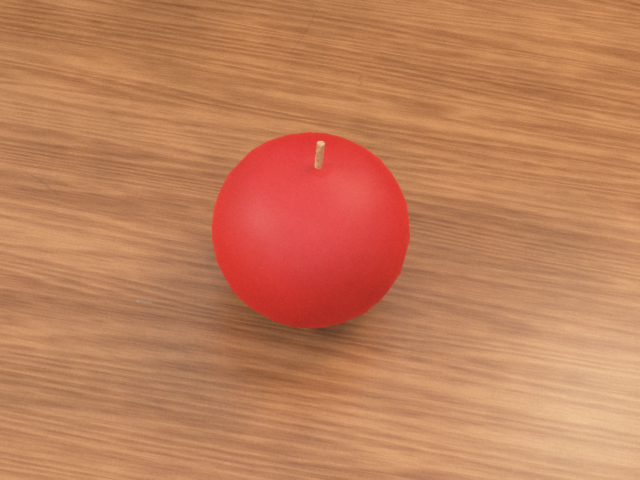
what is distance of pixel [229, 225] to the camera Approx. 25.8 cm
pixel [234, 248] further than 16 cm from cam Yes
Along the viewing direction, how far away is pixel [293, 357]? Approx. 28.4 cm
